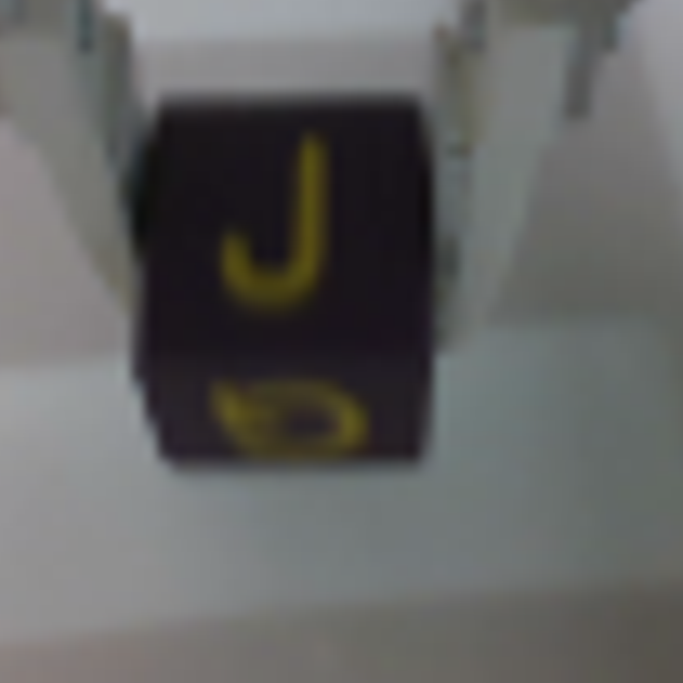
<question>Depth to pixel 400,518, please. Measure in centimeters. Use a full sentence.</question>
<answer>Relative to the camera, pixel 400,518 sits at a depth of 21.6 cm.</answer>
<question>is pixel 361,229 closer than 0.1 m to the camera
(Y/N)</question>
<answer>N</answer>
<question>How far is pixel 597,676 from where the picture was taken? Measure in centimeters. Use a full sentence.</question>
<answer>The camera sees pixel 597,676 at a depth of 20.2 cm.</answer>
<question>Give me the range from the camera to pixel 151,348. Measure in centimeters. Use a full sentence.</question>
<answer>Along the camera's viewing axis, pixel 151,348 is 17.0 cm out.</answer>
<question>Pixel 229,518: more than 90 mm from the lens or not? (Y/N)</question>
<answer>Y</answer>
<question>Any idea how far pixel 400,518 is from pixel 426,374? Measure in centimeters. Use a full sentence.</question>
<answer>Pixel 400,518 and pixel 426,374 are 4.7 cm apart.</answer>
